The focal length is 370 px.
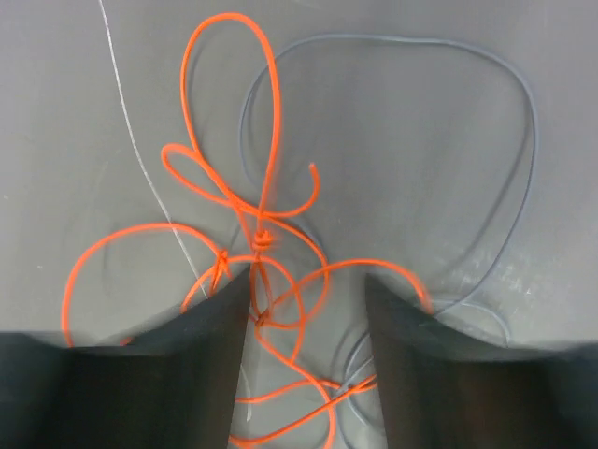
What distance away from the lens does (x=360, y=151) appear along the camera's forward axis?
156mm

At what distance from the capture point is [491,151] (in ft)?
0.48

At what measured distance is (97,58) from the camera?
16.9cm

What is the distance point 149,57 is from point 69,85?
0.146 feet

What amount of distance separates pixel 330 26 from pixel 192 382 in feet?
0.47

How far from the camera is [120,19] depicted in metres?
0.16

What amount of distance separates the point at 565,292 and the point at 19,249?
10.67 inches

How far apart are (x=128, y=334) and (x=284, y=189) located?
11.8cm

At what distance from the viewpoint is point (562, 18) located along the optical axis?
0.13m

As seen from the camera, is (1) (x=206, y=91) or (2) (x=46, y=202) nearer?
(1) (x=206, y=91)

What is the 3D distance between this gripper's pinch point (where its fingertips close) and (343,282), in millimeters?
27

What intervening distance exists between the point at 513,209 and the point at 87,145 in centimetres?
19.8

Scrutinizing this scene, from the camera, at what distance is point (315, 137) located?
159mm

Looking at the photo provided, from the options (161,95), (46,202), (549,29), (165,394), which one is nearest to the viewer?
(165,394)

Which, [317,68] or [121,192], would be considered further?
[121,192]

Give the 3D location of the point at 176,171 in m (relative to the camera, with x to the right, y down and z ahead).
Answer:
(-0.061, -0.025, 0.173)

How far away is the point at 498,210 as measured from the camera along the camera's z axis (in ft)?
0.50

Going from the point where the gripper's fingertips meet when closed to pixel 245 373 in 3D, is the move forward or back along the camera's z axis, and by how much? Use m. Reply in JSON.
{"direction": "back", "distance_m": 0.050}

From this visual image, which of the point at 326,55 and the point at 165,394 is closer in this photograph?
the point at 165,394

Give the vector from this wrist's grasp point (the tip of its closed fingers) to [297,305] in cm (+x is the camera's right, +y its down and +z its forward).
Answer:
(-0.4, 1.9, 2.6)

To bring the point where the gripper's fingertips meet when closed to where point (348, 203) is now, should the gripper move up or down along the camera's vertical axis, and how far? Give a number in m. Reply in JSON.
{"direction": "up", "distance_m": 0.029}

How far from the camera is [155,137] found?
171 millimetres

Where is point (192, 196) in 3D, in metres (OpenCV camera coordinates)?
(-0.053, -0.013, 0.174)

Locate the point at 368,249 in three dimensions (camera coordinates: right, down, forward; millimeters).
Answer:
(29, 11, 164)

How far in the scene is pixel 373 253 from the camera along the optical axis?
0.16 metres

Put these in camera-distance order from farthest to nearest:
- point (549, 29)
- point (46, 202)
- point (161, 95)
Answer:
1. point (46, 202)
2. point (161, 95)
3. point (549, 29)

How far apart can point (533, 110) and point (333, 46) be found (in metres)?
0.08
